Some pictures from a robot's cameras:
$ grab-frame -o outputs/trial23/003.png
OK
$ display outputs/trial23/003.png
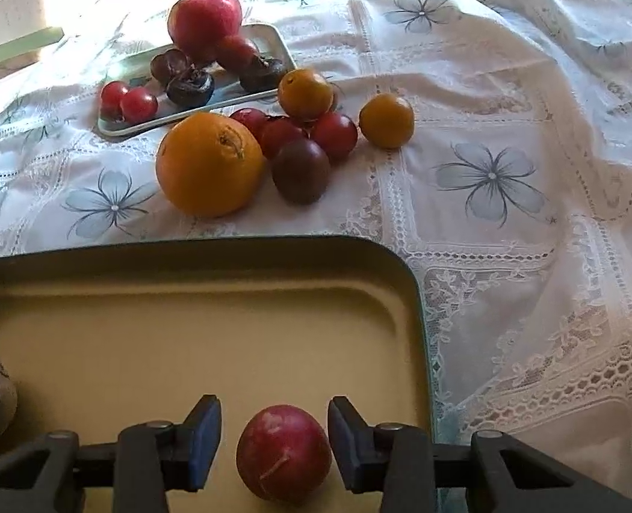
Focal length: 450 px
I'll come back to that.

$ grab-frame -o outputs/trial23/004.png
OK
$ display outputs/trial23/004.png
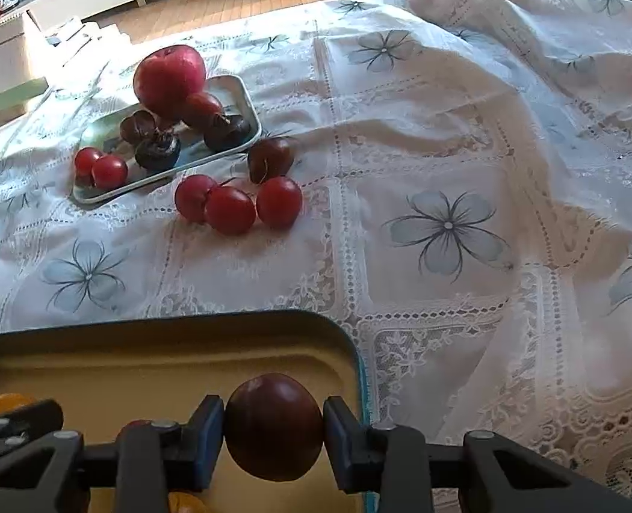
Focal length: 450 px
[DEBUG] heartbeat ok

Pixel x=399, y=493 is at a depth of 7 cm.
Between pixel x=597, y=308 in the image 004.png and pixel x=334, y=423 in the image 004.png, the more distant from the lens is pixel x=597, y=308 in the image 004.png.
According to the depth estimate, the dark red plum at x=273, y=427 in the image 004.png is 12 cm from the camera.
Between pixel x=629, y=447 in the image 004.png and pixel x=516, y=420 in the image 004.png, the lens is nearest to pixel x=629, y=447 in the image 004.png.
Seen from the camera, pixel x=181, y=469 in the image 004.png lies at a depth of 8 cm.
